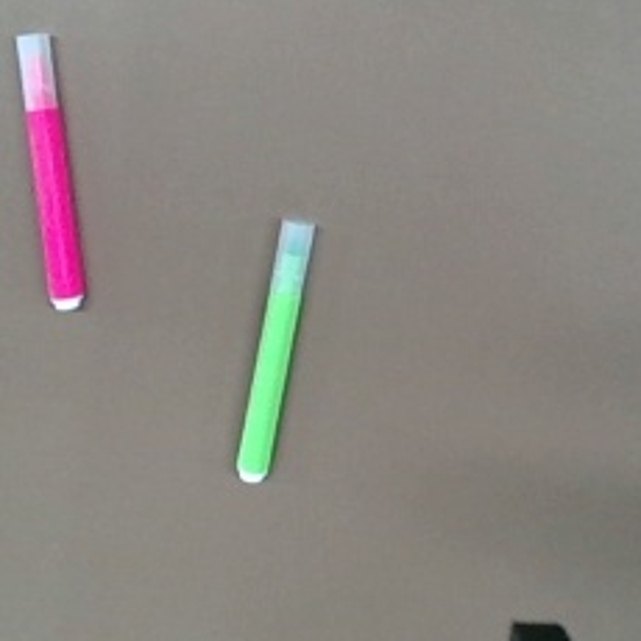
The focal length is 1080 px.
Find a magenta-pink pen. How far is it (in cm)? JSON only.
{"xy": [54, 193], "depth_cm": 51.5}
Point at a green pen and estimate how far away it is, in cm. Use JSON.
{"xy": [296, 235], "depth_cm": 51.6}
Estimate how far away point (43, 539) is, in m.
0.560
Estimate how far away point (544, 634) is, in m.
0.139
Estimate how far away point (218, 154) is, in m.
0.517
